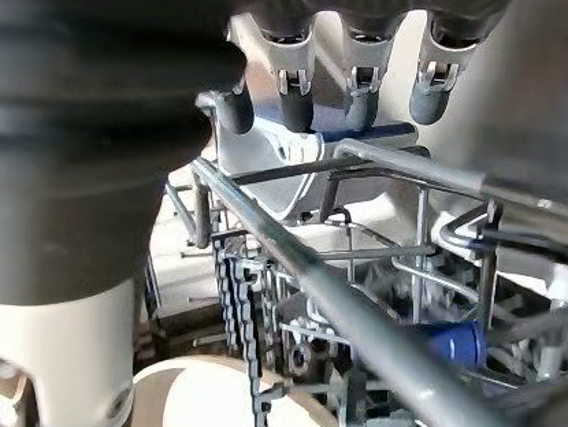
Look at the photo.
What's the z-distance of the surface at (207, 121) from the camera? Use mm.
About 65 mm
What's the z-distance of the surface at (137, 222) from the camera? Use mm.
About 65 mm
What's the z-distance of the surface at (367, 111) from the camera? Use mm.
About 172 mm
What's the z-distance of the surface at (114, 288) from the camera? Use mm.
About 83 mm
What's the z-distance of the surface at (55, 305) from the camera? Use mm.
About 81 mm
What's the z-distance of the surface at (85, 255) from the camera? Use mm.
About 63 mm
